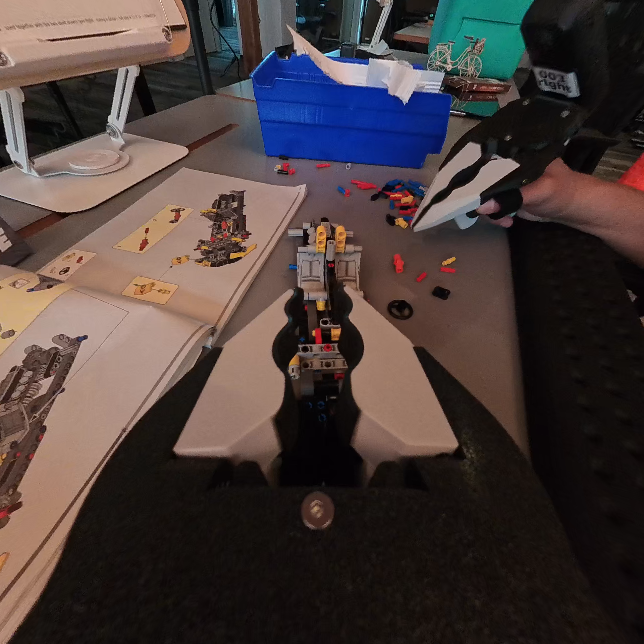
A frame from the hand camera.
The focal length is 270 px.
Q: Between the spot at [103, 595] and the spot at [218, 119], which is at greater depth? Use a full sentence.
A: Comparing the spot at [218, 119] and the spot at [103, 595], the more distant object is the spot at [218, 119].
Q: What depth does the camera see the spot at [282, 255] at in centimeters? Roughly is fine. Use a full sentence.
A: The distance between the lens and the spot at [282, 255] is 29 cm.
Q: Is the spot at [196, 184] further back in the scene than the spot at [396, 45]?
A: No.
Q: Tell me if the spot at [398, 33] is farther away than the spot at [150, 167].
A: Yes.
Q: How far apart, point to point, are the spot at [398, 33] and the spot at [396, 45] in centimeters? Roughly is fine. Use a full sentence.
A: A straight line from the spot at [398, 33] to the spot at [396, 45] would be 22 cm long.
